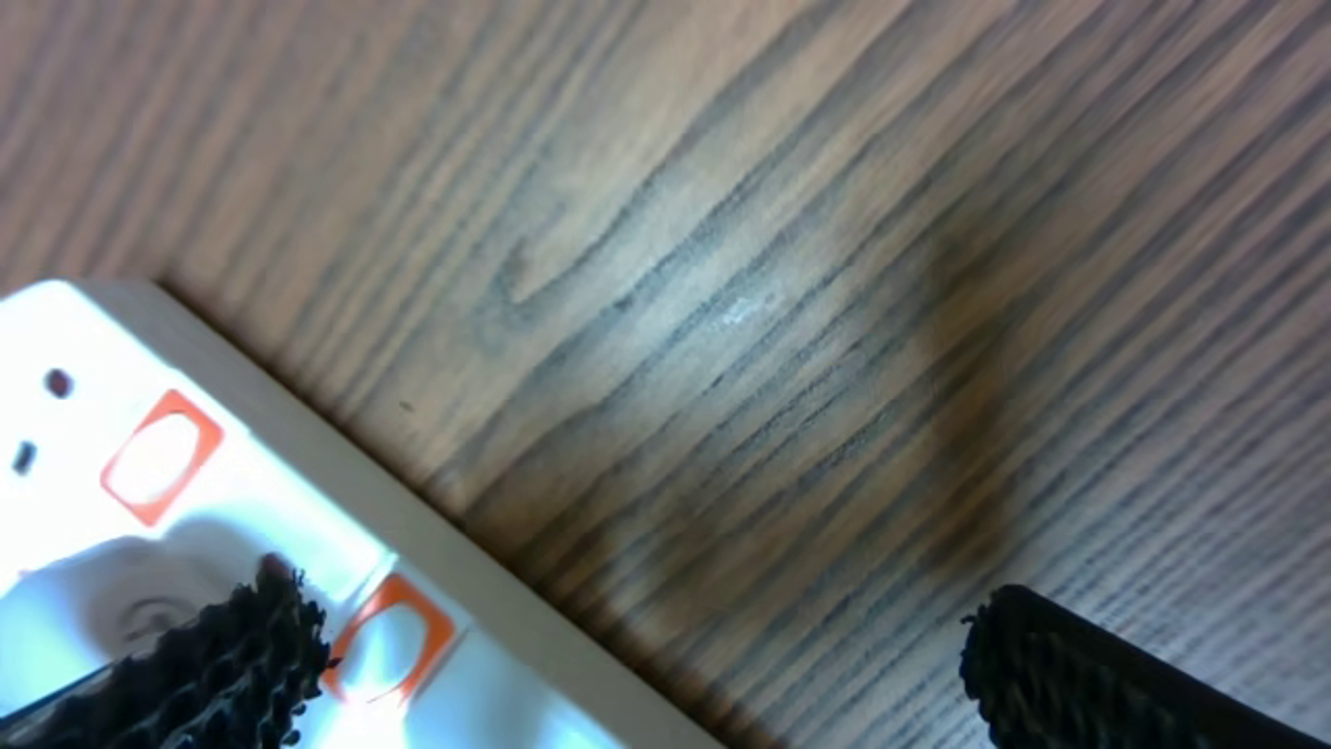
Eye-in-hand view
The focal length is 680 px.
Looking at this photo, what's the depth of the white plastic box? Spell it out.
Five inches.
